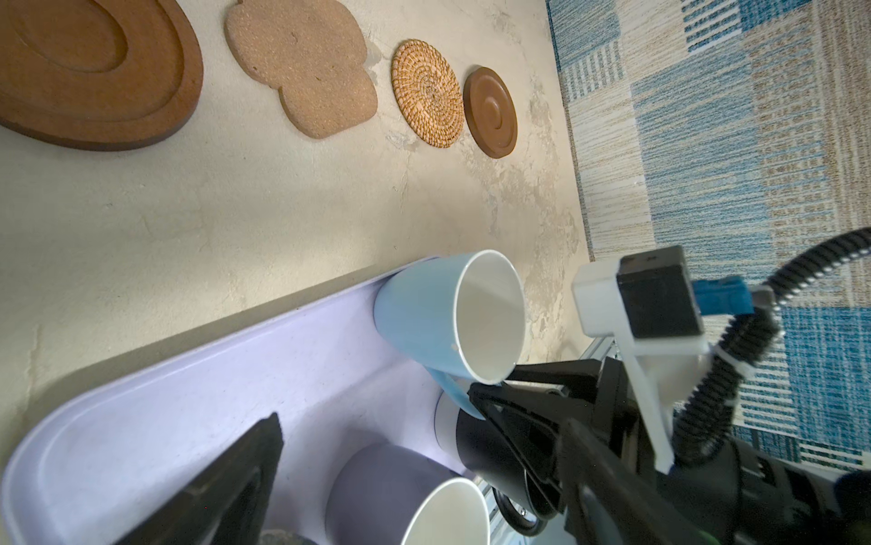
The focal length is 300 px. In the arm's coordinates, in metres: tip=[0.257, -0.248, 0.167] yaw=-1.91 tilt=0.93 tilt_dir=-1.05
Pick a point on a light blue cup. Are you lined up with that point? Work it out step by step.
Light blue cup: pixel (452, 305)
Spot straight below the gripper: (267, 378)
Gap right in the image ~ 0.077 m
Gap up in the image ~ 0.044 m
Image right, in the arm's axes = (cos(yaw), sin(yaw)) = (cos(-1.91), sin(-1.91)) = (-0.333, -0.943)
Image up, in the arm's axes = (-sin(yaw), cos(yaw)) = (0.943, -0.333)
Move = gap right * image right + gap up * image up = 0.077 * (-0.333, -0.943) + 0.044 * (0.943, -0.333) = (0.016, -0.087) m
Target = tip + move = (0.257, -0.248) + (0.016, -0.087) = (0.273, -0.335) m
Distance to move = sqrt(0.016**2 + (-0.087)**2) = 0.088 m
Lined up (within 0.02 m)? 0.088 >= 0.02, so no
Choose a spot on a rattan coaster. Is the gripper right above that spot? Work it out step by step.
Rattan coaster: pixel (428, 93)
Spot straight below the gripper: (267, 378)
Gap right in the image ~ 0.137 m
Gap up in the image ~ 0.263 m
Image right, in the arm's axes = (cos(yaw), sin(yaw)) = (cos(-1.91), sin(-1.91)) = (-0.333, -0.943)
Image up, in the arm's axes = (-sin(yaw), cos(yaw)) = (0.943, -0.333)
Move = gap right * image right + gap up * image up = 0.137 * (-0.333, -0.943) + 0.263 * (0.943, -0.333) = (0.202, -0.217) m
Target = tip + move = (0.257, -0.248) + (0.202, -0.217) = (0.459, -0.465) m
Distance to move = sqrt(0.202**2 + (-0.217)**2) = 0.296 m
Lined up (within 0.02 m)? 0.296 >= 0.02, so no
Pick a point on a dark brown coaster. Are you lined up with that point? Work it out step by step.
Dark brown coaster: pixel (491, 116)
Spot straight below the gripper: (267, 378)
Gap right in the image ~ 0.250 m
Gap up in the image ~ 0.286 m
Image right, in the arm's axes = (cos(yaw), sin(yaw)) = (cos(-1.91), sin(-1.91)) = (-0.333, -0.943)
Image up, in the arm's axes = (-sin(yaw), cos(yaw)) = (0.943, -0.333)
Move = gap right * image right + gap up * image up = 0.250 * (-0.333, -0.943) + 0.286 * (0.943, -0.333) = (0.186, -0.331) m
Target = tip + move = (0.257, -0.248) + (0.186, -0.331) = (0.443, -0.579) m
Distance to move = sqrt(0.186**2 + (-0.331)**2) = 0.380 m
Lined up (within 0.02 m)? 0.380 >= 0.02, so no
